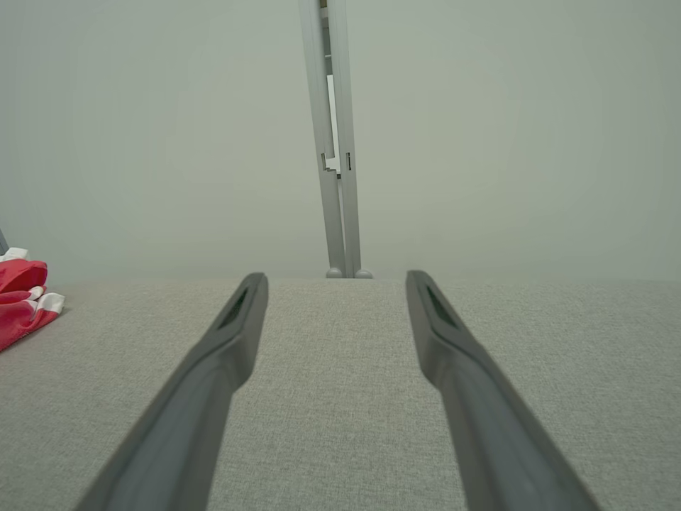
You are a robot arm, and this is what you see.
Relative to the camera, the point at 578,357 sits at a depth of 0.309 metres.
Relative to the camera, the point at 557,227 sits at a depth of 0.692 metres.
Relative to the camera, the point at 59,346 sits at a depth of 0.382 metres.
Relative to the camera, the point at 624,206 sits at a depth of 0.658 metres.
